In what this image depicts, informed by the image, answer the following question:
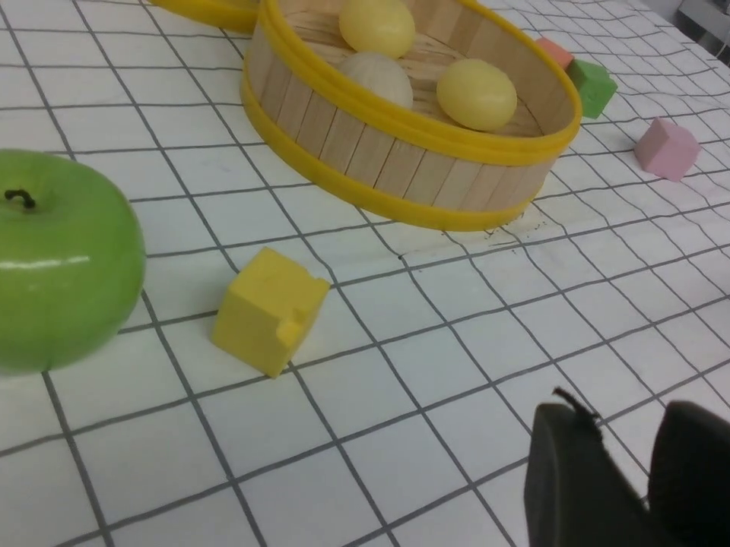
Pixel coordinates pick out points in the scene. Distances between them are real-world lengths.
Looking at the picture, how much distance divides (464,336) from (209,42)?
27.7cm

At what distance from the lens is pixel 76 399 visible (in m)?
0.258

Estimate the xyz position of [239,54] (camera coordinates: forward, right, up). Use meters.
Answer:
(0.482, -0.088, 0.154)

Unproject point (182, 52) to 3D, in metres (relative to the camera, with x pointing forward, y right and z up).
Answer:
(0.456, -0.121, 0.146)

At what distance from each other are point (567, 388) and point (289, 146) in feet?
0.682

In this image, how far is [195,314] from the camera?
0.308 m

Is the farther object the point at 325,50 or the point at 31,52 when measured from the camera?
the point at 325,50

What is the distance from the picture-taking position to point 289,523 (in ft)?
0.834

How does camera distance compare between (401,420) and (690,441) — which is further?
(401,420)

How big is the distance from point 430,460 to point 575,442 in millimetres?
206

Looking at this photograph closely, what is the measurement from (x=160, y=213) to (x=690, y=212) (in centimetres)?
42.4

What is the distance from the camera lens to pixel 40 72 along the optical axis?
38.6 cm

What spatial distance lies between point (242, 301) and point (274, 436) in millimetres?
57

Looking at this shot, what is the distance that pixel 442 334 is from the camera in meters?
0.357

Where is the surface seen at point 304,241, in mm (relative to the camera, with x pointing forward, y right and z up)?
(370, -33, 17)

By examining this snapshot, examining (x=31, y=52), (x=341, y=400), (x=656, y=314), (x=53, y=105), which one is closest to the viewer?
(x=341, y=400)

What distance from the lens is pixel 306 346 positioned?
31.9 cm

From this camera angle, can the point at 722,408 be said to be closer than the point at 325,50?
Yes

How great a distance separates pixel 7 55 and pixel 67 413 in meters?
0.237

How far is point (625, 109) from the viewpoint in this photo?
2.174 ft

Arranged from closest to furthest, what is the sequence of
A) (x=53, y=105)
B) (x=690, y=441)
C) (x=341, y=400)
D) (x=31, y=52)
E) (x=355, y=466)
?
(x=690, y=441), (x=355, y=466), (x=341, y=400), (x=53, y=105), (x=31, y=52)

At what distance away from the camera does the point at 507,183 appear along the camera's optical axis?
40.1cm

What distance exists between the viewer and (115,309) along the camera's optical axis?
0.242 meters
